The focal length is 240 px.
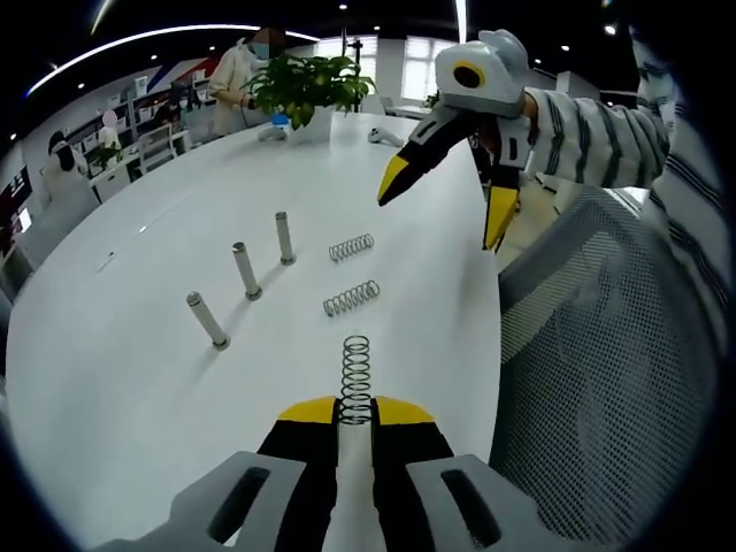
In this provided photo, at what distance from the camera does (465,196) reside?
1.406 feet

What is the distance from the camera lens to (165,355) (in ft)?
0.531

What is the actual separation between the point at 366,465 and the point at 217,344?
148 millimetres

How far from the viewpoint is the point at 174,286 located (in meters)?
0.221

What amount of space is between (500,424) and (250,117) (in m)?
1.688

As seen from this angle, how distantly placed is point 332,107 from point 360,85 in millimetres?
126

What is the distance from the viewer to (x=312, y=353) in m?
0.183

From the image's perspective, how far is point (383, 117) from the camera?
1.379 metres

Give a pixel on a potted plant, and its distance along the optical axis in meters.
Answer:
[306,87], 0.507 meters

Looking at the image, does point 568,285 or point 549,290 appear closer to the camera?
point 568,285

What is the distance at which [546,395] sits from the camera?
150 mm

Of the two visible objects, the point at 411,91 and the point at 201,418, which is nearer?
the point at 201,418

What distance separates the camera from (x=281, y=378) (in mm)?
165

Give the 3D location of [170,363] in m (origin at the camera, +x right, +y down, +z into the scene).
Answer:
(-0.169, 0.069, 0.158)

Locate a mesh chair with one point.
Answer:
[599, 346]

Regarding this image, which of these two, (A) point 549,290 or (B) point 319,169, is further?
(B) point 319,169

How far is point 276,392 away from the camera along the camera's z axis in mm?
157

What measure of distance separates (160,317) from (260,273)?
126 mm

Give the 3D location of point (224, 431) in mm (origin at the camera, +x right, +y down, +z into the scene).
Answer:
(-97, 103, 129)
